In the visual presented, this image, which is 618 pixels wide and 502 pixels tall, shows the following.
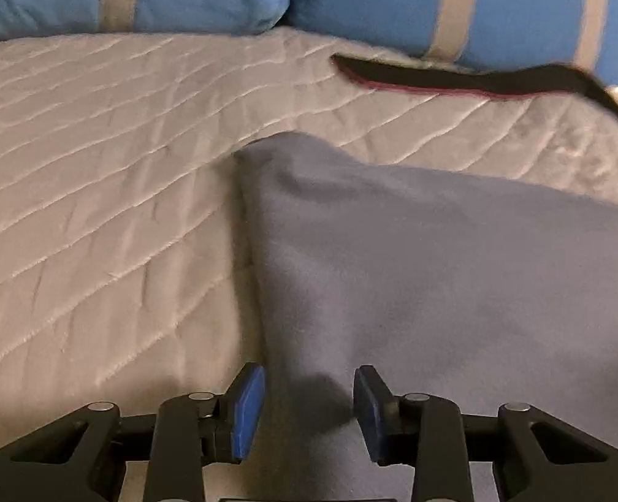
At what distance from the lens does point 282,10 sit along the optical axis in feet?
1.574

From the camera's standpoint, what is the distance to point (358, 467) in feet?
0.477

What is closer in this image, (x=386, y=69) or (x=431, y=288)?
(x=431, y=288)

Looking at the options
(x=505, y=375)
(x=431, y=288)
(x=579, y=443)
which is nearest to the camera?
(x=579, y=443)

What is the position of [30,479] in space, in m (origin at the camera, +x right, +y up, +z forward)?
(-0.047, -0.038, 0.059)

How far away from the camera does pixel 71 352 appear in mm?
196

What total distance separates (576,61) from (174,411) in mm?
663

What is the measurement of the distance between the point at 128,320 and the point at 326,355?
104mm

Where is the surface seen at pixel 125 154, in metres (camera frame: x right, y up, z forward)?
(-0.132, 0.071, 0.310)

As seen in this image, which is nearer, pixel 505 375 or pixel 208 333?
pixel 505 375

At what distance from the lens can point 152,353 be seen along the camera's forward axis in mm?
205

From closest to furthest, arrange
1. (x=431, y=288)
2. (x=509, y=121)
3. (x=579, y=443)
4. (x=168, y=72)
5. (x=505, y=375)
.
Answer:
(x=579, y=443), (x=505, y=375), (x=431, y=288), (x=168, y=72), (x=509, y=121)

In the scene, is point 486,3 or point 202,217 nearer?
point 202,217

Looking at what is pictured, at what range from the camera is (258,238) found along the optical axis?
0.776 ft

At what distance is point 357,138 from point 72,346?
0.900 ft

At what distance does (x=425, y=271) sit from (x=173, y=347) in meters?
0.127

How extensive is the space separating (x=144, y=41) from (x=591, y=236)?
1.521 feet

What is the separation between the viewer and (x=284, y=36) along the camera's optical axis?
0.486 metres

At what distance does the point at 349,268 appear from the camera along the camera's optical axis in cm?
21.8

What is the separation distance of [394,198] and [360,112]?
18.9cm

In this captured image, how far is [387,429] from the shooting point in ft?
0.335

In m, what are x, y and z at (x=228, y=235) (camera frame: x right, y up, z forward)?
(-0.047, 0.009, 0.267)

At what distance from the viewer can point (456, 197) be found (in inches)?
10.10
